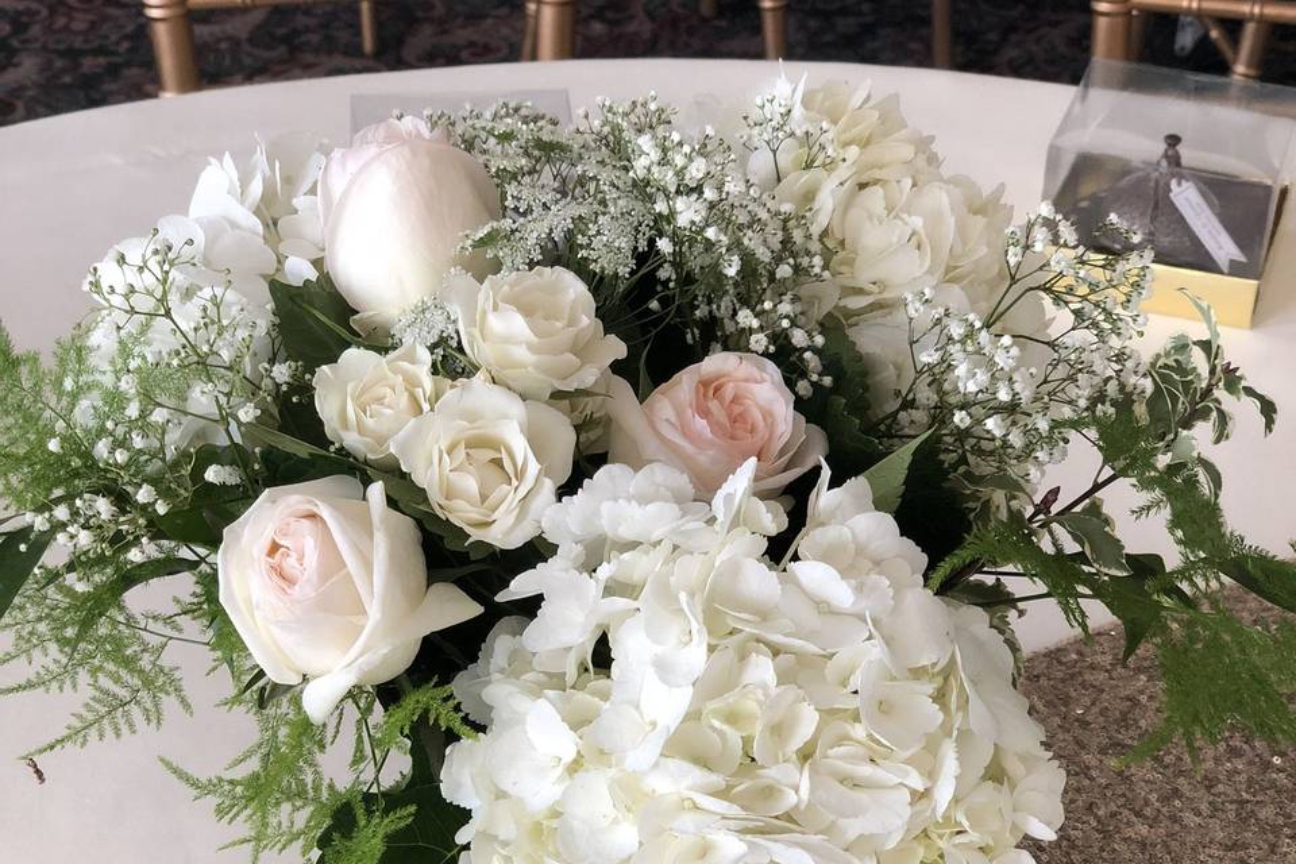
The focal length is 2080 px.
**Question:** The white rose near (331, 589) is less than 30 cm from camera, true?
A: Yes
B: No
**Answer:** B

**Question:** Between the blush pink rose near (717, 425) and the white rose near (331, 589), how far is it?
A: 49 cm
B: 14 cm
C: 26 cm
**Answer:** B

**Question:** Between the blush pink rose near (717, 425) and the spot at pixel (4, 720), what's closest to the camera?
A: the blush pink rose near (717, 425)
B: the spot at pixel (4, 720)
**Answer:** A

**Question:** distance from camera to the spot at pixel (523, 493)?
A: 67 cm
B: 37 cm
C: 121 cm
**Answer:** A

**Question:** what depth is the spot at pixel (558, 724) at
A: 64 cm
B: 14 cm
C: 38 cm
D: 23 cm
**Answer:** A

**Question:** If you measured straight from the spot at pixel (627, 419) to the spot at pixel (523, 493) with a ruler, what would you get?
A: 6 cm
B: 9 cm
**Answer:** A

